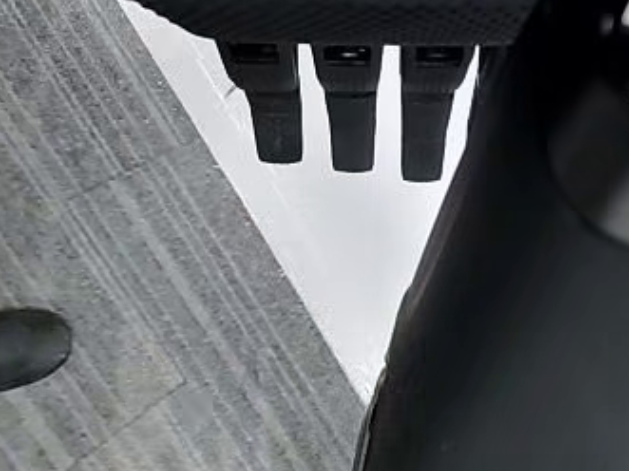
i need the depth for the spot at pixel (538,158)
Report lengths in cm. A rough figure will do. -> 4 centimetres
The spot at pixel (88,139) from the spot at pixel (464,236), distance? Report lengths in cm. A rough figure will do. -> 60 centimetres
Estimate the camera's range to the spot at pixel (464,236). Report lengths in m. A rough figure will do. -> 0.05 metres
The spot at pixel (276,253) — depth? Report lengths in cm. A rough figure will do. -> 66 centimetres
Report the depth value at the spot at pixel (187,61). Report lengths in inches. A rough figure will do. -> 23 inches
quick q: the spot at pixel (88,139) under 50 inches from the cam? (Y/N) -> Y
